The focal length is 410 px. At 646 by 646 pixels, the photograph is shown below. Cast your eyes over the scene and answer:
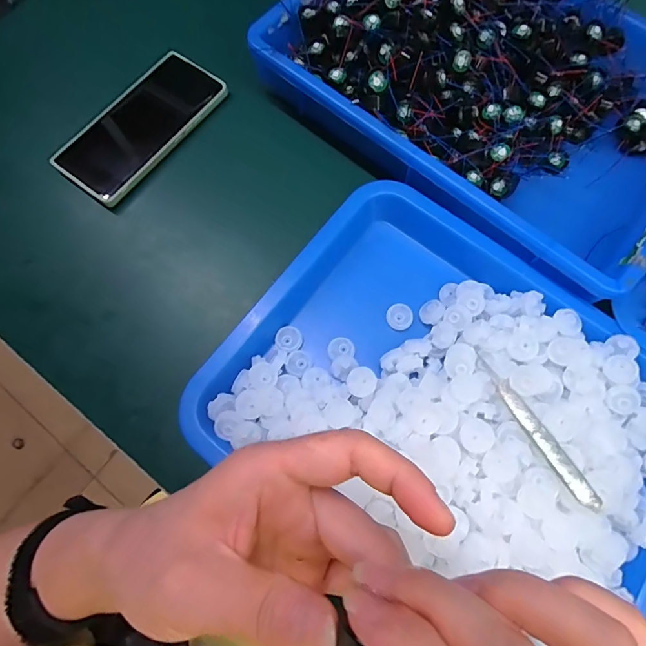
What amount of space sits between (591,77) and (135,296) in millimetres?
441

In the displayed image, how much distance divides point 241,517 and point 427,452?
5.84 inches

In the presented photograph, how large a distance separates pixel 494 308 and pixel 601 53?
0.843 feet

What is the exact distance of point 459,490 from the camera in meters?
0.259

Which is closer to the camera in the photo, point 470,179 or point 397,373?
point 397,373

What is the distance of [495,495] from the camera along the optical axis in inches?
10.06

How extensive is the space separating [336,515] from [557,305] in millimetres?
244

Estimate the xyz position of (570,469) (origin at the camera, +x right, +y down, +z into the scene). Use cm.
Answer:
(15.2, 9.0, 25.0)

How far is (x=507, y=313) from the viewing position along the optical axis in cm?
31.1

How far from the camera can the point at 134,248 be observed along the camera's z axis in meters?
0.359

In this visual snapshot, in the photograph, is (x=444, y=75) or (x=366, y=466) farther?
(x=444, y=75)

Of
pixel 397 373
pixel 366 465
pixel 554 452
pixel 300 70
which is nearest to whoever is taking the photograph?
pixel 366 465

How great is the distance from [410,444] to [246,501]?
0.474 ft

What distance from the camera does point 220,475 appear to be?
157mm

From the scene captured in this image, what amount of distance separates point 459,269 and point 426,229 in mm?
47

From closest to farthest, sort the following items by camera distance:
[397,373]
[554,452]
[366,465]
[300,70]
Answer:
[366,465]
[554,452]
[397,373]
[300,70]

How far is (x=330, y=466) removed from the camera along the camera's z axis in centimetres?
15.2

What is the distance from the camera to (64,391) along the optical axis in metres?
0.323

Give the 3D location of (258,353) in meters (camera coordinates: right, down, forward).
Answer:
(-0.050, 0.024, 0.319)

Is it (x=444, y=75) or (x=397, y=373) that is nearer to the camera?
(x=397, y=373)

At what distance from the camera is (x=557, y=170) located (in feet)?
1.183

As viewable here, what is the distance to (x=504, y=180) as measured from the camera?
1.112 feet

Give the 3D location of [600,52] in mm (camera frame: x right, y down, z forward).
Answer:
(246, -239, 350)
